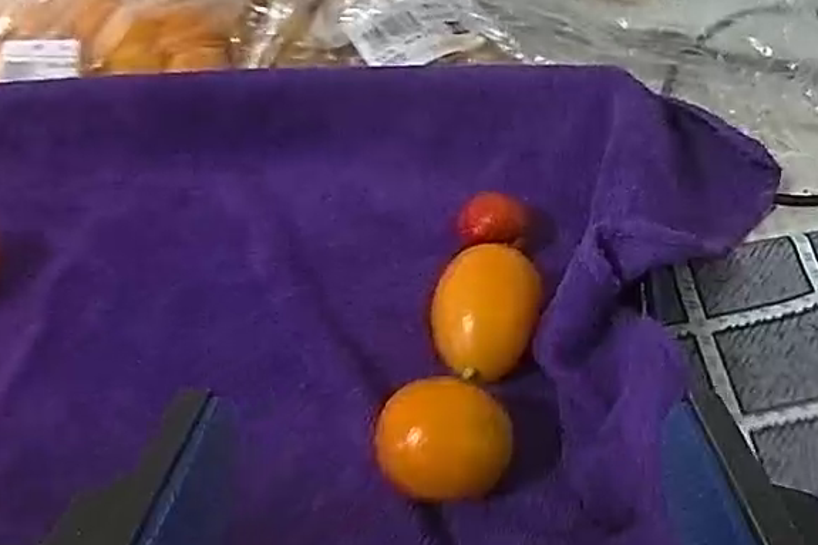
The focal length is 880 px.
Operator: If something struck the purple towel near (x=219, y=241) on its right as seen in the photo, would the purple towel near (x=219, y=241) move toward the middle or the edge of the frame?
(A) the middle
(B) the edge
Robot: B
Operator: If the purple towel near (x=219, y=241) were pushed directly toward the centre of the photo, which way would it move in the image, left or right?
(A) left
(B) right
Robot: B
